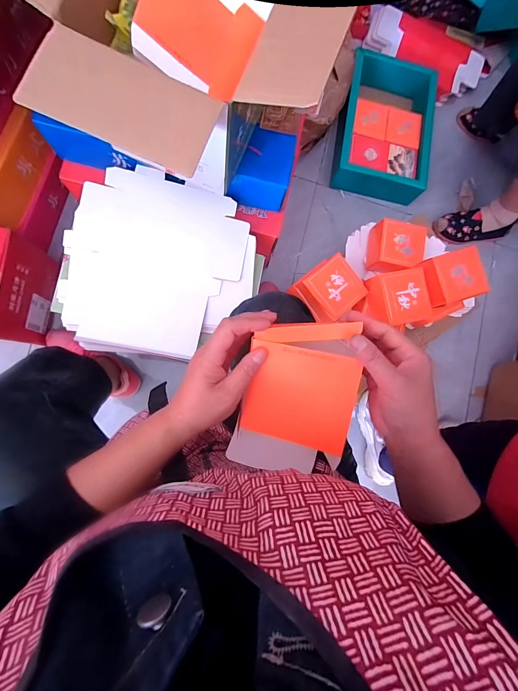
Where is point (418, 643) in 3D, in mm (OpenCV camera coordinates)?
(67, 125, 126)

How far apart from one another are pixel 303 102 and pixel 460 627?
440 mm

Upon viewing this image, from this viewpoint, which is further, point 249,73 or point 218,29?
point 218,29

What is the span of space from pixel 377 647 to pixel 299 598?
3.6cm

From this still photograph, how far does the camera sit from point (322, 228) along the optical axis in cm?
88.0

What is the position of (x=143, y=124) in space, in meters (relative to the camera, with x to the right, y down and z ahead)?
(-0.140, -0.269, 0.367)

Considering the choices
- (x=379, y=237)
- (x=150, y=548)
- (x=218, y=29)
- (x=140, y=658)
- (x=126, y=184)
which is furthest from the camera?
(x=379, y=237)

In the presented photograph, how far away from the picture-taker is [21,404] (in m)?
0.358

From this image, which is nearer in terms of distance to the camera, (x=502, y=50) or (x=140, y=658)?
(x=140, y=658)

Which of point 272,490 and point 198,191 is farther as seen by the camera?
point 198,191

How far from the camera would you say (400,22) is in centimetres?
91.5

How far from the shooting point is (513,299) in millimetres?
964

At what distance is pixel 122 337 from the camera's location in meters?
0.586

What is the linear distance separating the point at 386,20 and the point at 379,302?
95.9 centimetres

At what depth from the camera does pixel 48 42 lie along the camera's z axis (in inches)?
12.89

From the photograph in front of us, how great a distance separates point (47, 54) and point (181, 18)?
0.190 m

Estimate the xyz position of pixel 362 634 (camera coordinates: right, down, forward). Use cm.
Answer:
(4.5, 12.6, 13.2)

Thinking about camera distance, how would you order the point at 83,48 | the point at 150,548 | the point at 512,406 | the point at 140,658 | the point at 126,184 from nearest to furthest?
the point at 140,658
the point at 150,548
the point at 83,48
the point at 126,184
the point at 512,406

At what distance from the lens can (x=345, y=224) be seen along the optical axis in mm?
888

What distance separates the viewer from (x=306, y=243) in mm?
865

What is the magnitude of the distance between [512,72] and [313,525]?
3.691ft

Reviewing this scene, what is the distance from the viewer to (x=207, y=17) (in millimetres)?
415

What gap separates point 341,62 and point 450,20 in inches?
22.16
